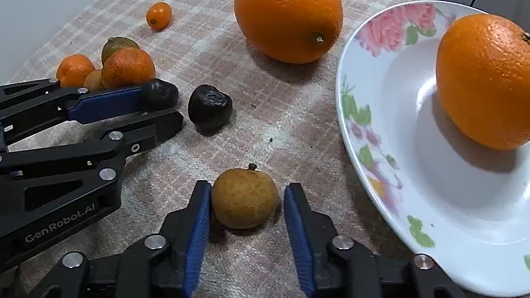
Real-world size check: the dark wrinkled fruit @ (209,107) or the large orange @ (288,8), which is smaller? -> dark wrinkled fruit
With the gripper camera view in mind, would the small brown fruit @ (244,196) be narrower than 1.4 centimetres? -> no
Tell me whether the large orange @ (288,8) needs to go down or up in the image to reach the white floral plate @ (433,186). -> down
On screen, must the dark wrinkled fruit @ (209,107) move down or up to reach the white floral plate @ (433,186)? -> down
